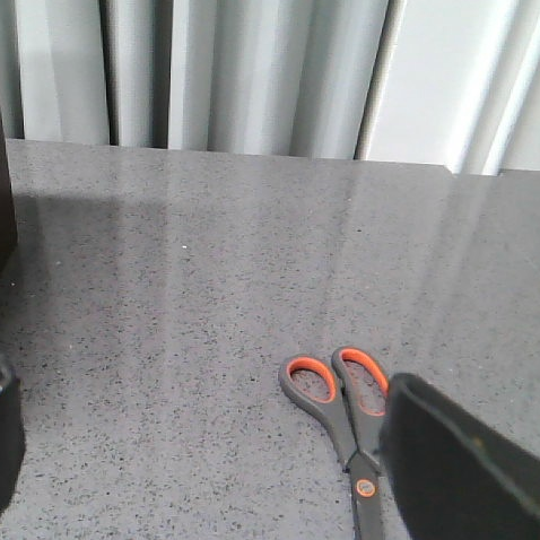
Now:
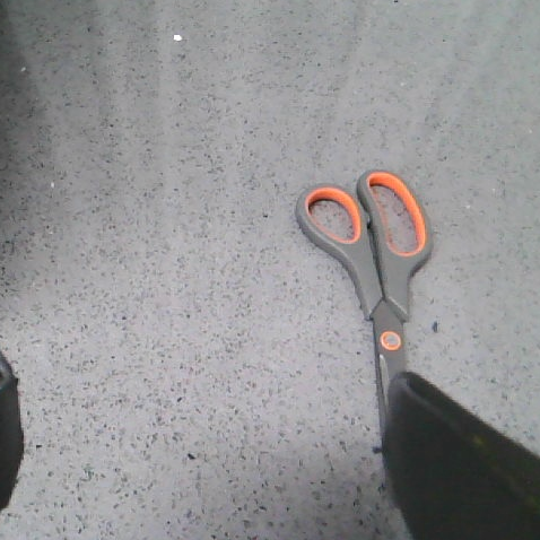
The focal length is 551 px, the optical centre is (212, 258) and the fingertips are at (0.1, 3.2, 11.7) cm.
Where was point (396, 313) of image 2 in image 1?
[370, 465]
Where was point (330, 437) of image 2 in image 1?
out of view
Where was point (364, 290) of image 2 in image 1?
[340, 443]
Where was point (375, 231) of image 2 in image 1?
[348, 395]
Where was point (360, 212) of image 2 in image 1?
[335, 378]
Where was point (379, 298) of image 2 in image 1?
[353, 451]
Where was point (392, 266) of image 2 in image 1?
[364, 424]
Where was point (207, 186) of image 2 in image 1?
[203, 354]
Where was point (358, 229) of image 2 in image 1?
[333, 392]
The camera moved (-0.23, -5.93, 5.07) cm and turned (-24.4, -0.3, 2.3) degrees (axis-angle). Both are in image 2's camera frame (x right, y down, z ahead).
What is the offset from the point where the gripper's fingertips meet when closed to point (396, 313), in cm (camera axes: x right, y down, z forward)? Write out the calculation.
In image 1: (370, 465)
Lens distortion: small
With the camera's turn undone = (370, 465) rotated by (24.4, 0.3, -2.3) degrees = (367, 215)
Parallax in y = 215 - 313 = -98 px
Pixels from centre = 215 - 258 = -43 px
Depth = (focal length × move down - pixels from centre × move ahead) / parallax = (551 × (-5.93) - (-43) × 5.07) / (-98) = (-3267.43 - (-218.01)) / (-98) = -3049.42 / (-98) = 31.1 cm
Right of the camera = (x - centre x) × depth / focal length = (396 - 212) × 31.1 / 551 = 10.4 cm
Down from the camera = (y - centre y) × depth / focal length = (313 - 258) × 31.1 / 551 = 3.1 cm
From the fingertips = (right, down, depth) - fingertips = (10.4, 3.1, 31.1) - (0.1, 3.2, 11.7) = (10.3, -0.1, 19.4) cm
Between the fingers? no
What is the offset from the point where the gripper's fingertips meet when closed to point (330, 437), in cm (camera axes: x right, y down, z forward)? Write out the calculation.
In image 1: out of view, so can't triangulate
Depth by eye ≈ 27.4 cm
Right of the camera = (x - centre x) × depth / focal length = (330 - 212) × 27.4 / 551 = 5.9 cm
Down from the camera = (y - centre y) × depth / focal length = (437 - 258) × 27.4 / 551 = 8.9 cm
From the fingertips = (right, down, depth) - fingertips = (5.9, 8.9, 27.4) - (0.1, 3.2, 11.7) = (5.8, 5.7, 15.7) cm
Between the fingers? no
